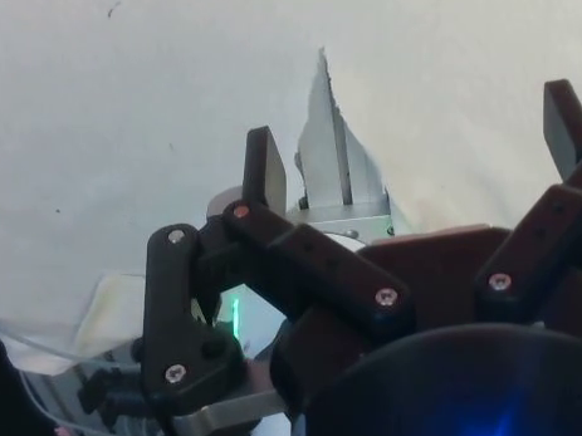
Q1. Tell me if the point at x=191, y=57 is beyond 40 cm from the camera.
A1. yes

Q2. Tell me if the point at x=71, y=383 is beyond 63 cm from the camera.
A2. yes

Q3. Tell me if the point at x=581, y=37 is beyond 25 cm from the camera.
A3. yes

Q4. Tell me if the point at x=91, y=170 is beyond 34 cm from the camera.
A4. yes

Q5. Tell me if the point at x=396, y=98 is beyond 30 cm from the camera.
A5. yes

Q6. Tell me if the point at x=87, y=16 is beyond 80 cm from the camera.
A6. no

